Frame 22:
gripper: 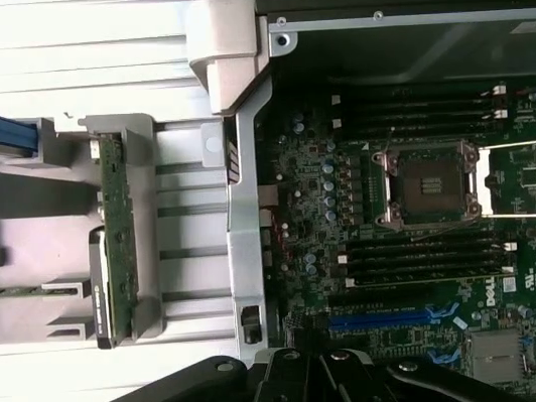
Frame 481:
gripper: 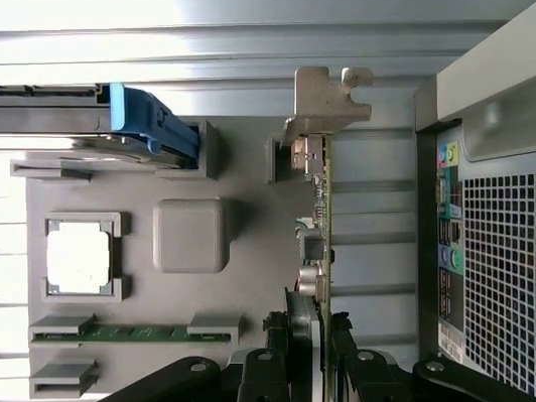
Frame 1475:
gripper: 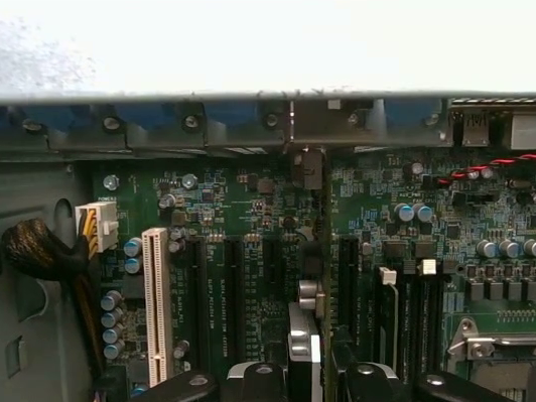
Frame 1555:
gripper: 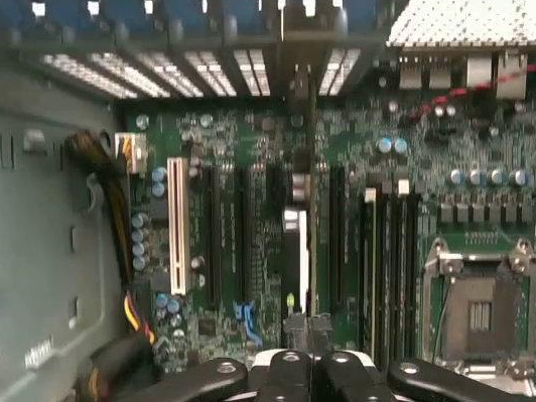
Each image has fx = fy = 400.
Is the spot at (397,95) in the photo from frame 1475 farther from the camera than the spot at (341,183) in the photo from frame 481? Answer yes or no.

No

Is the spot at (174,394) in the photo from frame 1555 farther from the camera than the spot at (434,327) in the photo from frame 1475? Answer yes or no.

No

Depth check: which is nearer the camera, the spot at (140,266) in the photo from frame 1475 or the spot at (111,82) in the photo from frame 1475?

spot at (111,82) in the photo from frame 1475

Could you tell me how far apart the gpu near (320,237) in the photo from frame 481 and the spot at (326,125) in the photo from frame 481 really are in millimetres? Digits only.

44

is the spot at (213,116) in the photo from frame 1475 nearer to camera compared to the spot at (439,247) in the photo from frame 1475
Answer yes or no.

Yes

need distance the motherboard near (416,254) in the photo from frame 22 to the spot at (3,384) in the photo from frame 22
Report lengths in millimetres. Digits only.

404

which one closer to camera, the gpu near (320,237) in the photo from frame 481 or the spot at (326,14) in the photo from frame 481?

gpu near (320,237) in the photo from frame 481

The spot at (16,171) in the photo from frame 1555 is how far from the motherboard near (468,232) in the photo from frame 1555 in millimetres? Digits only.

253

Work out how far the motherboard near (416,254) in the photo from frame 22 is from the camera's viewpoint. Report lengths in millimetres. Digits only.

346

